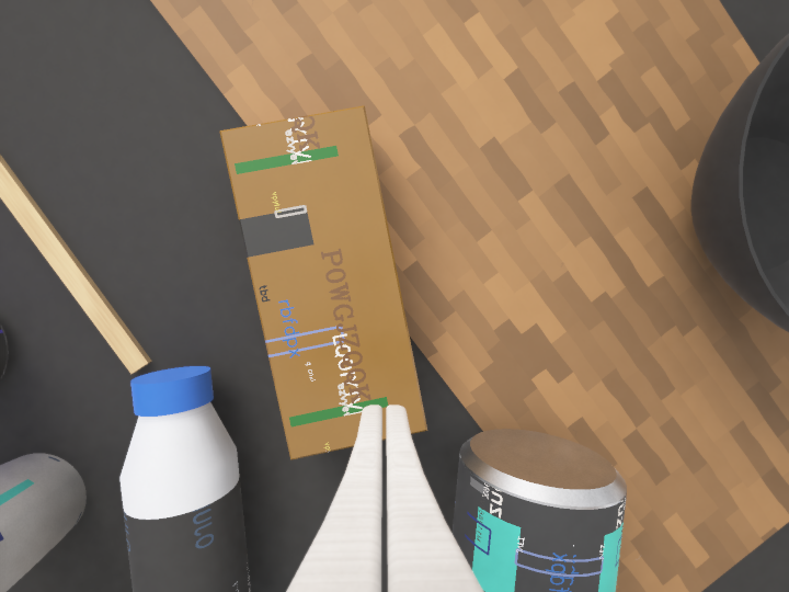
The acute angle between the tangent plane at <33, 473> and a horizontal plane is 87°.
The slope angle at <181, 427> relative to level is 36°.
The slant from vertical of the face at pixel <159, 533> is 89°.
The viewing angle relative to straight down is 5°.
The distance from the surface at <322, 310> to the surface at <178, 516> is 95 millimeters.
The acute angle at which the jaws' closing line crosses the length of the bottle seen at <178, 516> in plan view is 86°.
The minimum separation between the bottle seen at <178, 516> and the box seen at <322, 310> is 27 millimeters.
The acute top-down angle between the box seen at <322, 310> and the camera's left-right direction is 79°.
